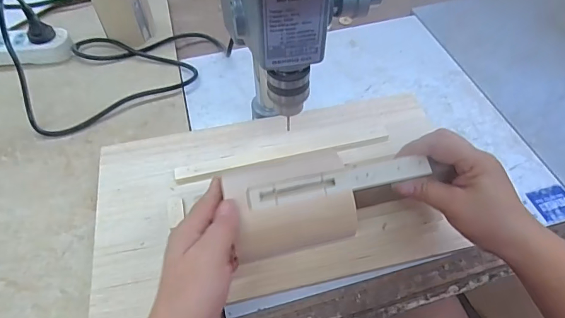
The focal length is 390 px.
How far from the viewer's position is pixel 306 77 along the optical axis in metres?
0.294

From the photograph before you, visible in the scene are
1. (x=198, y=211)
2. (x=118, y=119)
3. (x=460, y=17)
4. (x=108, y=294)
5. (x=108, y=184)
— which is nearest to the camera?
(x=198, y=211)

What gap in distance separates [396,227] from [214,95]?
0.312 meters

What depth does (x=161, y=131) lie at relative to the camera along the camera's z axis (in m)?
0.508

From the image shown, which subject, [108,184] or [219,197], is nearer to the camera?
[219,197]

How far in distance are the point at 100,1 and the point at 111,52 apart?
2.87 inches

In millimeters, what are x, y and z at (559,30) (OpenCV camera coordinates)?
(452, -209, 639)

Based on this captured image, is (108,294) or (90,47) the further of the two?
(90,47)

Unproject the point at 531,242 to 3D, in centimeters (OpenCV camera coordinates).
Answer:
(17.9, 6.0, 28.2)

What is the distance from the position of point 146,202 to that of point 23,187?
16.5 centimetres

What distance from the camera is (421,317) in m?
0.501

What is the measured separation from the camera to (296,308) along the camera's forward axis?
0.392 metres

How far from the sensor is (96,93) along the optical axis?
1.805ft

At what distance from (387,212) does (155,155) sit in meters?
0.262

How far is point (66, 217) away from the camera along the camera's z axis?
0.431m

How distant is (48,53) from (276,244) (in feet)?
1.603

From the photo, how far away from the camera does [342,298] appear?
0.399 meters

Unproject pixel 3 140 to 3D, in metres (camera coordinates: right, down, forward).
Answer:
(-0.352, -0.023, 0.495)

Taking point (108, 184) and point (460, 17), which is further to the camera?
point (460, 17)

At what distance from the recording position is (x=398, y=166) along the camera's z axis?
32.1 cm

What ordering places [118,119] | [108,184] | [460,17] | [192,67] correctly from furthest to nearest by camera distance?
[460,17]
[192,67]
[118,119]
[108,184]

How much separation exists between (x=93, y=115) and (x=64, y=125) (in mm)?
38

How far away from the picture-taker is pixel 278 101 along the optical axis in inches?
12.04
